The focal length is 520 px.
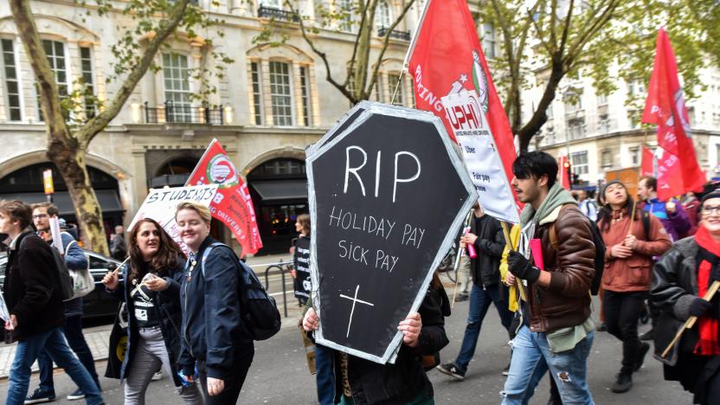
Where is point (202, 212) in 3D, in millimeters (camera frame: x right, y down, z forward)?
(-992, 63, 3264)

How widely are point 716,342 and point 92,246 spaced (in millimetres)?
11094

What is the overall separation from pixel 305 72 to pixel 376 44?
12.7 ft

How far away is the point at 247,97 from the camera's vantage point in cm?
2072

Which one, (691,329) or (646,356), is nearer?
(691,329)

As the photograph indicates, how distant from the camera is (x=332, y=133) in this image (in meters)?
2.18

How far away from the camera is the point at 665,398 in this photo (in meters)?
4.45

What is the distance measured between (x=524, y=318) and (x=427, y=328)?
1264mm

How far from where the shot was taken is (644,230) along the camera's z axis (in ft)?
15.6

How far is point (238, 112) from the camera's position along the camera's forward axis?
2050cm

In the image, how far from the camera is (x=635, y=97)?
19.5 m

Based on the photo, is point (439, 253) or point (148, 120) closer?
point (439, 253)

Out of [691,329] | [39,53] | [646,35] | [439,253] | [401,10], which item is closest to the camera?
[439,253]

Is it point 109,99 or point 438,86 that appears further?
point 109,99

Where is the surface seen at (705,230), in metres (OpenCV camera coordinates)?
(1.91, 0.16, 2.88)

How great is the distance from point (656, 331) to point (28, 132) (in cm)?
1832

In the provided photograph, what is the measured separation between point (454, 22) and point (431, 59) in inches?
9.9

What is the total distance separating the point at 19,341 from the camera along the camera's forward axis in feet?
13.7

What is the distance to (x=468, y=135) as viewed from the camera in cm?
312

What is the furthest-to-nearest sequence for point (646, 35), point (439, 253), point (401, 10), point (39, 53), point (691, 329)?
point (401, 10) → point (646, 35) → point (39, 53) → point (691, 329) → point (439, 253)

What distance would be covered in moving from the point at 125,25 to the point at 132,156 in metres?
4.56

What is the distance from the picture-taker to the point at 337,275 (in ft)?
7.28

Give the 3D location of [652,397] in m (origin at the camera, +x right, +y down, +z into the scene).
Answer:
(2.53, 1.68, 4.48)
